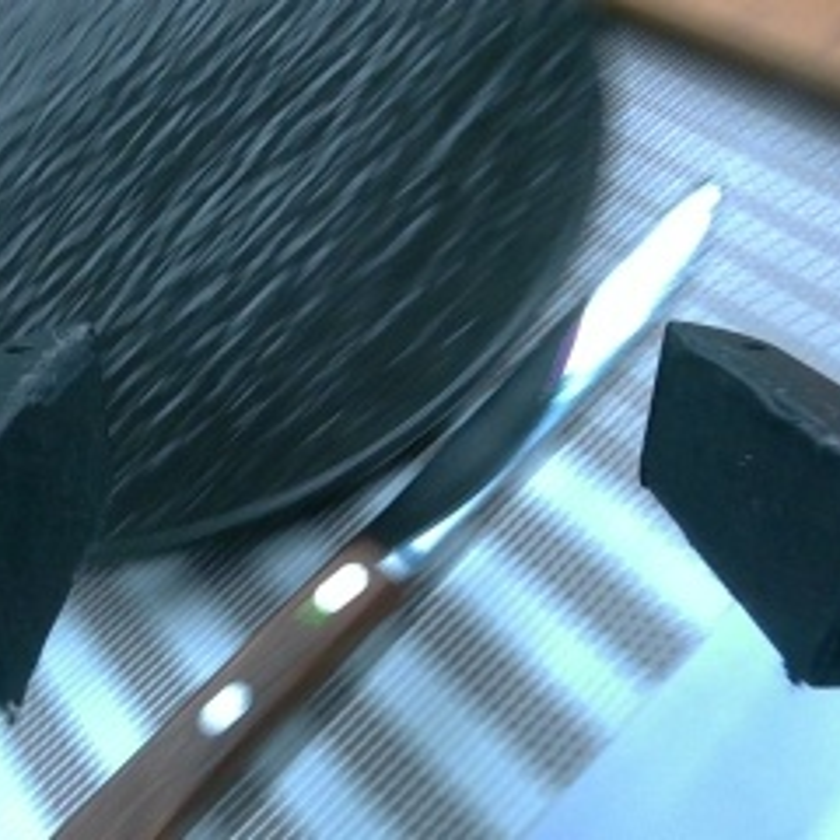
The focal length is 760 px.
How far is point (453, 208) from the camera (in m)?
0.159
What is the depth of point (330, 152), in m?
0.181
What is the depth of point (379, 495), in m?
0.148
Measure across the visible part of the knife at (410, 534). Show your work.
Physical size: about 1.3 cm
Edge pixels: (385, 509), (434, 558)
Size in pixels = sqrt((434 - 385)^2 + (558 - 509)^2) = 69 px
